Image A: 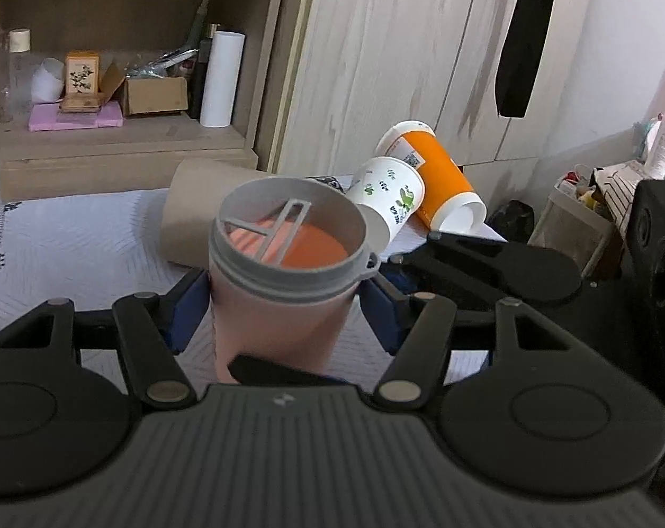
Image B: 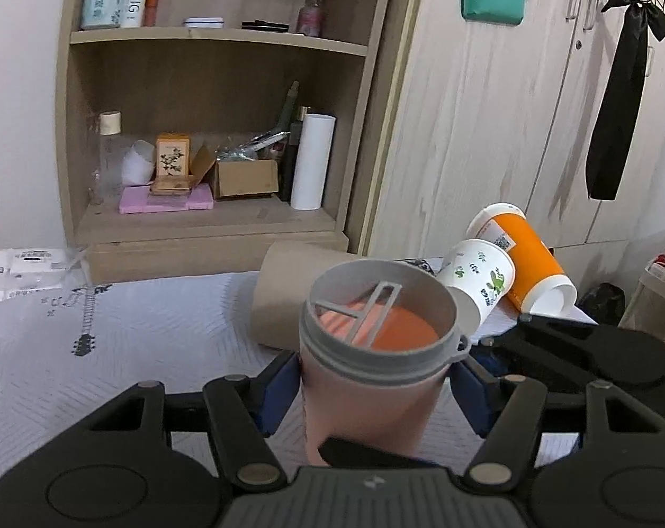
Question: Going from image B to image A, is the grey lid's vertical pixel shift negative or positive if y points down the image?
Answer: Negative.

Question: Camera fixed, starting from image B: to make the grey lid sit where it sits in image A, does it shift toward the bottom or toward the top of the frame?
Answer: Toward the top.

